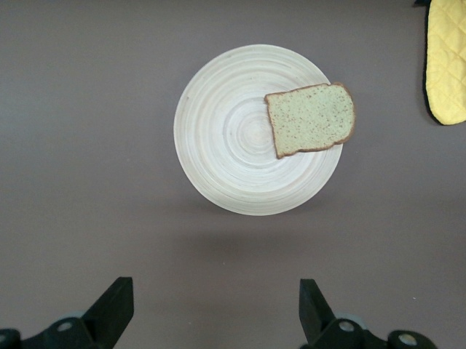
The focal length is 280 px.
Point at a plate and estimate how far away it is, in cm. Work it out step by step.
Position in the image: (233, 139)
Endpoints: (238, 48), (272, 214)
Size in pixels = sqrt((272 - 238)^2 + (214 - 48)^2) = 169 px
Real size ≈ 30.9 cm
Distance = focal length * real size / size in pixels = 280 * 30.9 / 169 = 51.2 cm
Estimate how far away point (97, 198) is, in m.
0.549
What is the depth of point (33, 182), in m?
0.549
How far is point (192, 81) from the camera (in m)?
0.511
